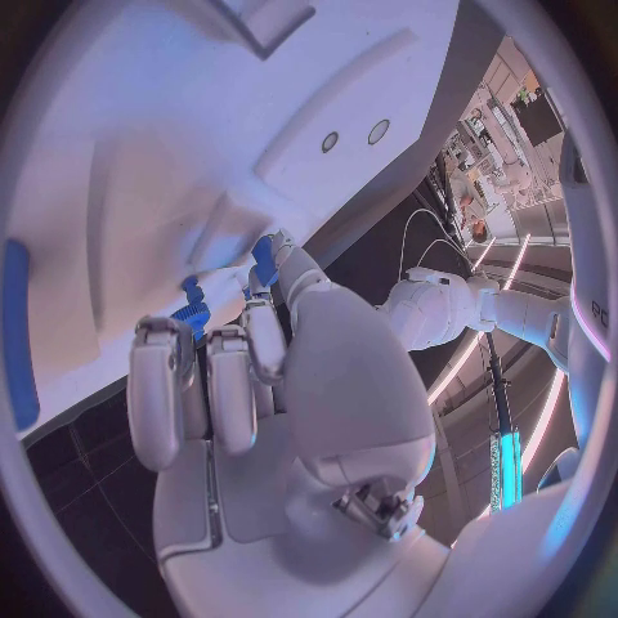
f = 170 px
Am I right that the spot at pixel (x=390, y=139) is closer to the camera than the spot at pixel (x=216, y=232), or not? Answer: no
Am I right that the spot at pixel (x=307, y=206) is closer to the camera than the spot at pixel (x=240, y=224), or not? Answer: no
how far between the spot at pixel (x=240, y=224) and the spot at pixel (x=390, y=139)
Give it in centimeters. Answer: approximately 15.0cm
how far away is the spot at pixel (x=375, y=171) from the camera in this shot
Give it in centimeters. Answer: approximately 17.1cm
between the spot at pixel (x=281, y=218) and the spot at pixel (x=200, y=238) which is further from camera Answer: the spot at pixel (x=281, y=218)
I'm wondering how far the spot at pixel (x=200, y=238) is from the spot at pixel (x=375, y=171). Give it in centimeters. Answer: approximately 19.3cm
